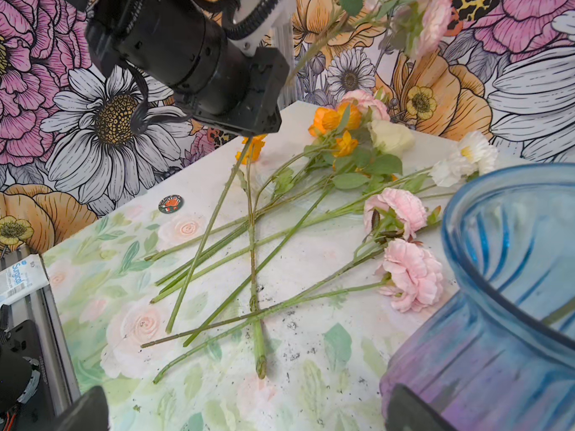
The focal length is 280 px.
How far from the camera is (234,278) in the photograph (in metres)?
0.40

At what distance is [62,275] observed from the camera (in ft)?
1.41

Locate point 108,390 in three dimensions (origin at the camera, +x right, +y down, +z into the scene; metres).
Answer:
(-0.214, 0.196, 0.296)

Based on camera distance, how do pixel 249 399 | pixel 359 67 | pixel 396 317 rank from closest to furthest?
pixel 249 399, pixel 396 317, pixel 359 67

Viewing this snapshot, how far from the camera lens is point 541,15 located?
0.46m

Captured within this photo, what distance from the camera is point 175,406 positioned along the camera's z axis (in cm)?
28.2

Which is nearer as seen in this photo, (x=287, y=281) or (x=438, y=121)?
(x=287, y=281)

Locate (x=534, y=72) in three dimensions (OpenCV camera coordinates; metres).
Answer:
(0.356, -0.193, 0.493)

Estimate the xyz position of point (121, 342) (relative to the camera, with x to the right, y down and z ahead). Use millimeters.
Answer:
(-222, 159, 337)

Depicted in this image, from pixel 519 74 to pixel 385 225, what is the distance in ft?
1.05

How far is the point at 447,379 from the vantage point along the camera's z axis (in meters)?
0.17

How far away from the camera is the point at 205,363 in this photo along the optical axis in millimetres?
313

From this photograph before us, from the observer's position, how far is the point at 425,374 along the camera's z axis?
0.627ft

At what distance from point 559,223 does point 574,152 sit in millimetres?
464

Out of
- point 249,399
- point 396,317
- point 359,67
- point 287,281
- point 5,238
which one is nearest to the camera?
point 249,399

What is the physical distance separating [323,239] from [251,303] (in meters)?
0.15

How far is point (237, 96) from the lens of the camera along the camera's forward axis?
9.86 inches

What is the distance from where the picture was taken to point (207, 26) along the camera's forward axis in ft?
0.69

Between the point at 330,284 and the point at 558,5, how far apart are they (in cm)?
45.3

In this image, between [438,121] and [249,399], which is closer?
[249,399]

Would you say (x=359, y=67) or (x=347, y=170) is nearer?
(x=347, y=170)

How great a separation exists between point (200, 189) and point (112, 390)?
1.196 ft

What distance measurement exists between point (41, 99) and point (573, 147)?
85.5cm
